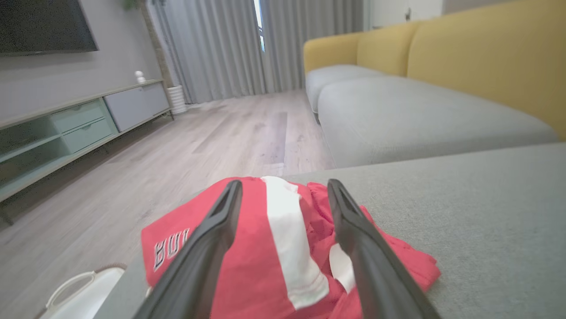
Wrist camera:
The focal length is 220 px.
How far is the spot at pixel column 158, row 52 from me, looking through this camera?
266.8 cm
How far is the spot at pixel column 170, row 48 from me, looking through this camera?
324.2 cm
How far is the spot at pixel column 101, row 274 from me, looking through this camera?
55.9 cm
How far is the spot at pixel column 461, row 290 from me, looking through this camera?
19.2 cm
